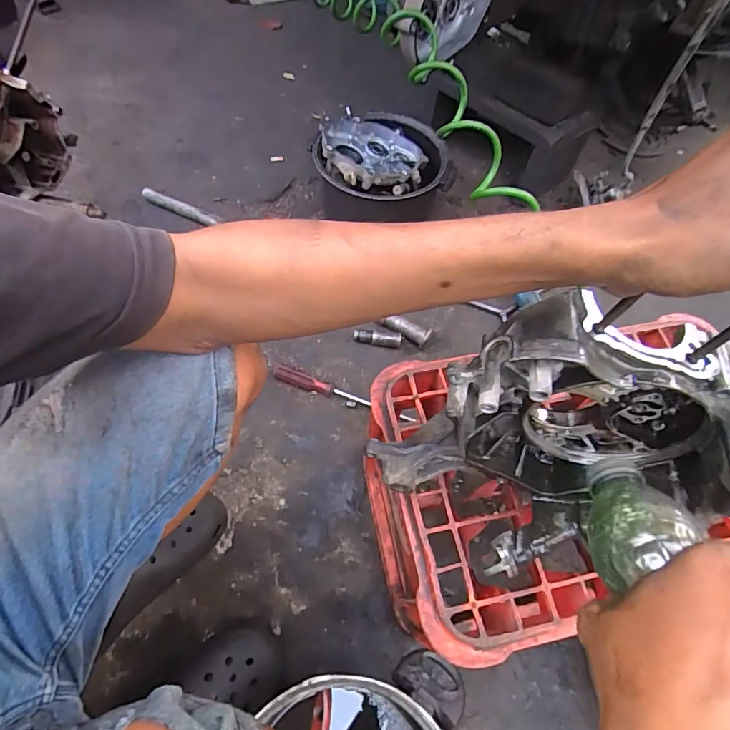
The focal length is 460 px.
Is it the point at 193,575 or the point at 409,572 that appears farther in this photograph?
the point at 193,575

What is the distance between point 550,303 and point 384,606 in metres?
0.482

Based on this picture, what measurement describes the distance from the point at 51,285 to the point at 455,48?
66.6cm

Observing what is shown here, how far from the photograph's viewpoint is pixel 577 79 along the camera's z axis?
764mm

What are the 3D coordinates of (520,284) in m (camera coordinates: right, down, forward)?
(0.082, -0.042, 0.241)

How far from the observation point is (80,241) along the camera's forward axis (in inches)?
9.03

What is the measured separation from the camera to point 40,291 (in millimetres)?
217

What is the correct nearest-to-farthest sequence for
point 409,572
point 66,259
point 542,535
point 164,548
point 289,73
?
point 66,259 < point 542,535 < point 409,572 < point 164,548 < point 289,73

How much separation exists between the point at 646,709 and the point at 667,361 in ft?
0.609

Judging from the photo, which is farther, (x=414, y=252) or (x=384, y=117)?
(x=384, y=117)

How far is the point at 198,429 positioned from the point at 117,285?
0.426 ft

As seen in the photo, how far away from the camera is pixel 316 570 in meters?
0.620

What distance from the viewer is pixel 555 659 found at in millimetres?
581

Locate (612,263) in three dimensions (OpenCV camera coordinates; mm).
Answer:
(113, -47, 209)

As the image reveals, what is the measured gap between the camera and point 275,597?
23.91 inches

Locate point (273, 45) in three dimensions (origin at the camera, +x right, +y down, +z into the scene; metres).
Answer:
(-0.241, -0.844, 1.209)

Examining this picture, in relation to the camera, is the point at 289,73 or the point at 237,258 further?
the point at 289,73

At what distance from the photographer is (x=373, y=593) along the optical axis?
608 millimetres

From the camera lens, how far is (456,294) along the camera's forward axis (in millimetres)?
254

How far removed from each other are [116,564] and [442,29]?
0.762m

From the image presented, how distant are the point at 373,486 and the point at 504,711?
0.307 metres

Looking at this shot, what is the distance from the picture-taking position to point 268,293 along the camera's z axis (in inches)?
10.71

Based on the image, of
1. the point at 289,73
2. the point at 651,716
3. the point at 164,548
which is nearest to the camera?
the point at 651,716
